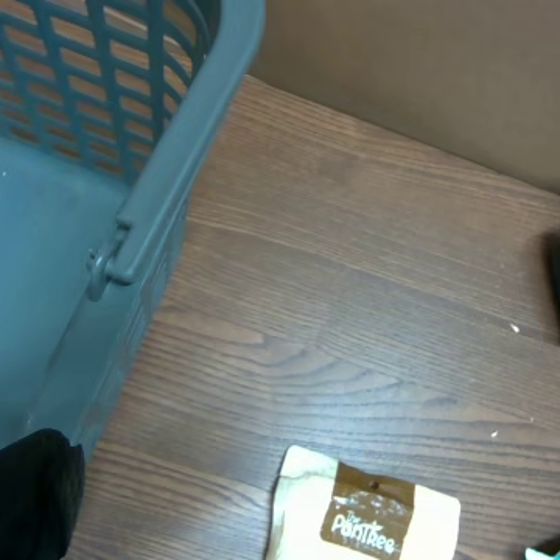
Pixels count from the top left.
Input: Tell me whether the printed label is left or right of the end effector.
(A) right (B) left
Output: (A)
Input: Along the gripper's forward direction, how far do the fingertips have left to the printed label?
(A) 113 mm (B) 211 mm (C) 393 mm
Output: (B)
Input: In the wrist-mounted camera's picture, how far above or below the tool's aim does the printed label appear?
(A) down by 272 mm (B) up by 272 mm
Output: (A)
